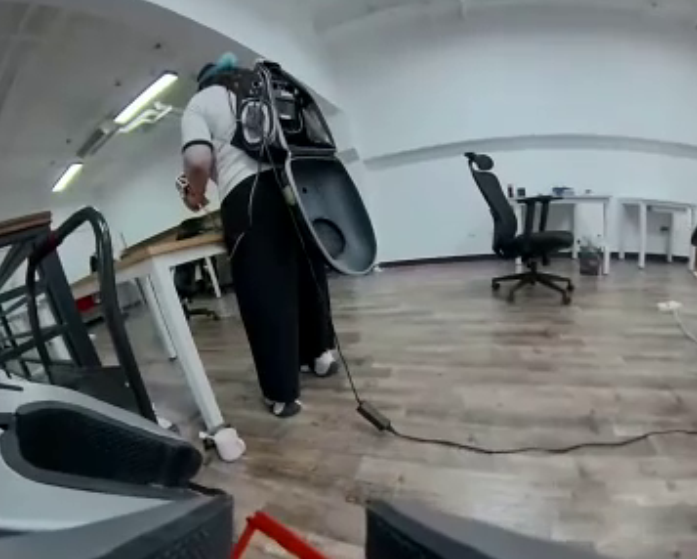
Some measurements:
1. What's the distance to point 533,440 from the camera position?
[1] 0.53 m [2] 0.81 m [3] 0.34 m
2
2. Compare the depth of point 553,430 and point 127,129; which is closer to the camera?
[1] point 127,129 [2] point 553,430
2
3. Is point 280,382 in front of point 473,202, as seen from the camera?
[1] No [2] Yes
2
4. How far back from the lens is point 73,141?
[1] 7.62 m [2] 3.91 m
2
